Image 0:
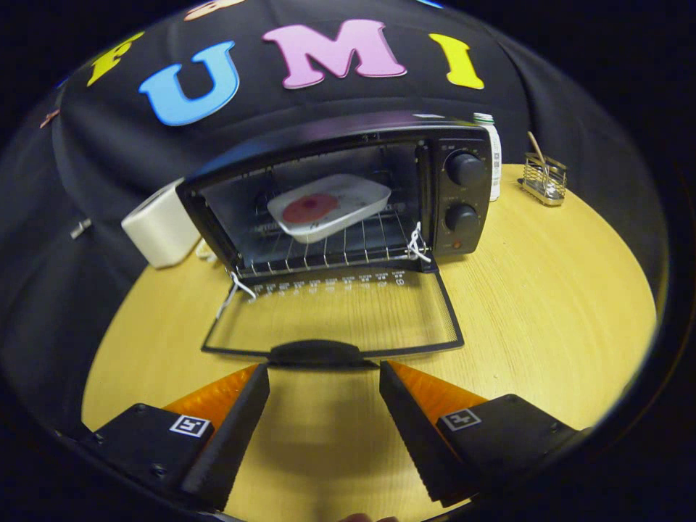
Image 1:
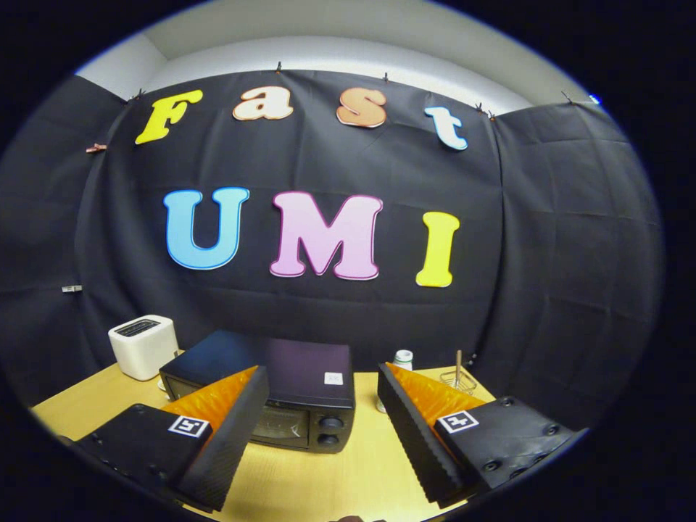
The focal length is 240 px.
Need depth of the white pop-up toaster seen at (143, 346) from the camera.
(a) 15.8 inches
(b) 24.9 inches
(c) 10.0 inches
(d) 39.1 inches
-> (a)
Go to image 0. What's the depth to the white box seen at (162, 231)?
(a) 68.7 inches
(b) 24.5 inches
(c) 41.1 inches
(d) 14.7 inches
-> (d)
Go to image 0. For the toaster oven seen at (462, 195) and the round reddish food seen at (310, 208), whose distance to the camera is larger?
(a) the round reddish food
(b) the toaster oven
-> (a)
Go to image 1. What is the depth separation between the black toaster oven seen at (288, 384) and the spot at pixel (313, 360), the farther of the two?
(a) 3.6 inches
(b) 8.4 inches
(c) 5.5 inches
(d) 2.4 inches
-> (a)
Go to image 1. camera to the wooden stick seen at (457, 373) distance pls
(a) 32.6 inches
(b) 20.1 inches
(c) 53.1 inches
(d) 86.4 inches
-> (b)
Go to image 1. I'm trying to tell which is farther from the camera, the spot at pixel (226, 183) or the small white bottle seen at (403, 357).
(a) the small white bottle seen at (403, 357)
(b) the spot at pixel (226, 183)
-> (b)
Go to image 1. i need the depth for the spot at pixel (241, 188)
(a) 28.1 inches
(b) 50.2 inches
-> (a)
